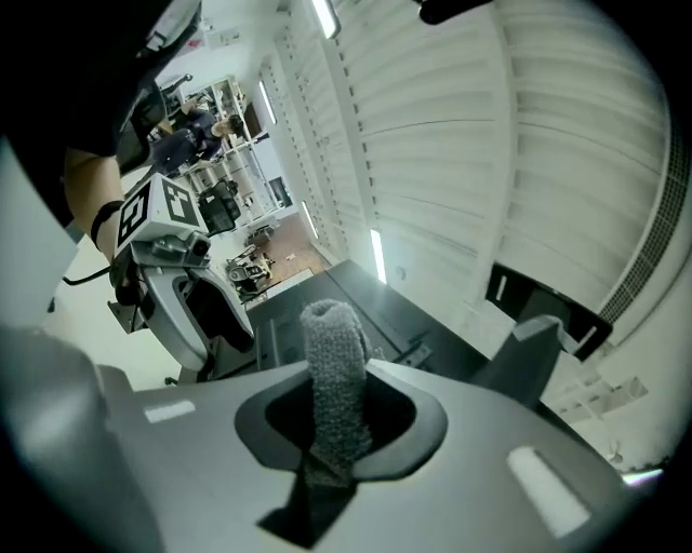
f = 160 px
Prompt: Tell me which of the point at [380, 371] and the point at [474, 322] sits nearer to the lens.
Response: The point at [380, 371]

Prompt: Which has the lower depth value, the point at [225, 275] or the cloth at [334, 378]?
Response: The cloth at [334, 378]

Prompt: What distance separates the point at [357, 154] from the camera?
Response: 6 feet

